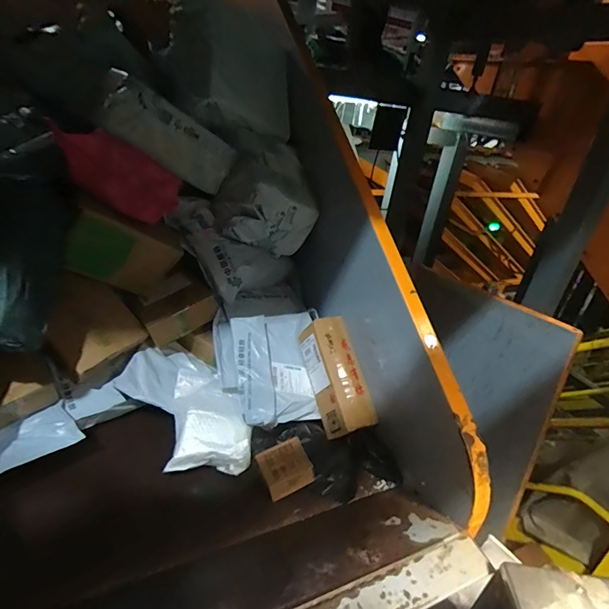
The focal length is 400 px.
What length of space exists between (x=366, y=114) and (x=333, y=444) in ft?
6.641

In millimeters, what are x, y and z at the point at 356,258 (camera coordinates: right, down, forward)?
(121, -106, 922)

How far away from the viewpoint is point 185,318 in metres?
0.922

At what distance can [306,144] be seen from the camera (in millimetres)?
1018

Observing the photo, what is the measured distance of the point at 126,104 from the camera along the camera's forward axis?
75.9 cm

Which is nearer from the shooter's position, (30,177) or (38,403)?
(30,177)

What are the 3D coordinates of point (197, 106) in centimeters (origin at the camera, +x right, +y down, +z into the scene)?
(-23.2, -42.9, 85.9)

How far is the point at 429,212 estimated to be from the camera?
277.1cm

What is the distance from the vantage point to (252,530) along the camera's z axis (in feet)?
2.409

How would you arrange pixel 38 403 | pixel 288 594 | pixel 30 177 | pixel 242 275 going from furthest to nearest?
pixel 242 275 > pixel 38 403 > pixel 30 177 > pixel 288 594

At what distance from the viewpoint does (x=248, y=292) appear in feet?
3.533

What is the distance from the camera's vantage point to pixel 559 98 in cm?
199.1

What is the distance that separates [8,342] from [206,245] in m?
0.441

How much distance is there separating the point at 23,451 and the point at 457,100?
6.476ft

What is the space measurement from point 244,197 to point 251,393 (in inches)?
18.23

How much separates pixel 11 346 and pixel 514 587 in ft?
2.866

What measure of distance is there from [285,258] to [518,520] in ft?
4.609

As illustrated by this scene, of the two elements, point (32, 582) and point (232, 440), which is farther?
point (232, 440)

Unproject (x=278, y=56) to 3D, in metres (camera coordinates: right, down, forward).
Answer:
(-0.061, -0.591, 0.948)

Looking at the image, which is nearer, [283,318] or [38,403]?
[38,403]

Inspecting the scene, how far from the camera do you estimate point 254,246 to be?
3.298 feet

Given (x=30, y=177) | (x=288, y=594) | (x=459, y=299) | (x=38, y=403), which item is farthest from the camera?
(x=459, y=299)

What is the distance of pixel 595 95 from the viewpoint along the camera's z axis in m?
1.953
